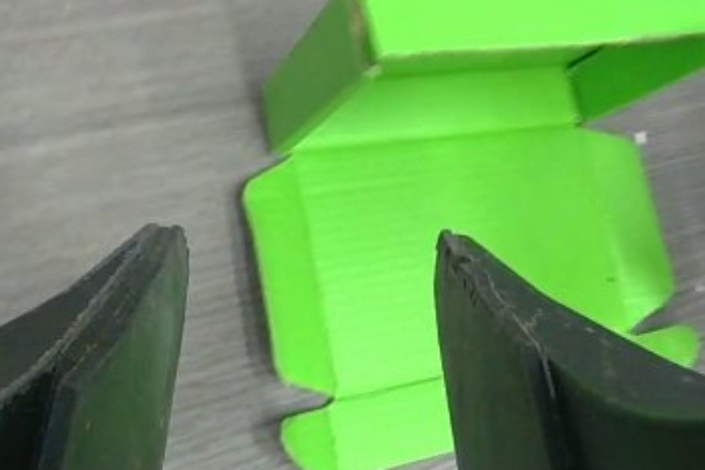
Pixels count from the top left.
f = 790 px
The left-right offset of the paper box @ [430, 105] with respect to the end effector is 4.1 centimeters right.
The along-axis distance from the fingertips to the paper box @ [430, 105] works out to 11.1 centimeters.
